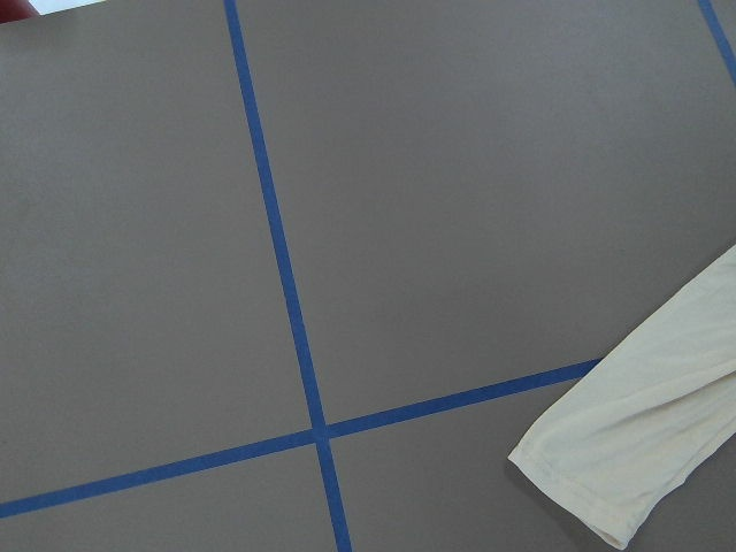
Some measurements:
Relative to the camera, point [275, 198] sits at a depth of 43 cm.
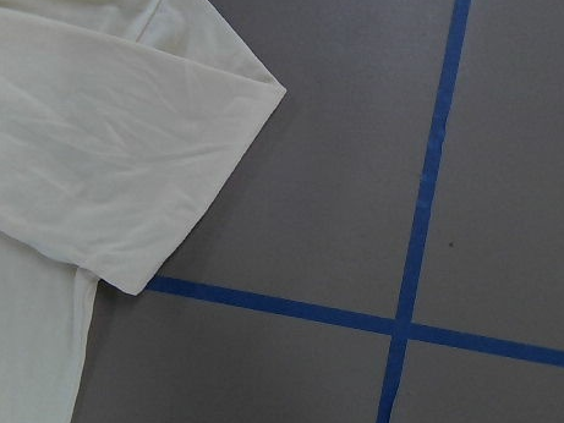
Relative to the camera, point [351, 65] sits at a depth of 35 cm.
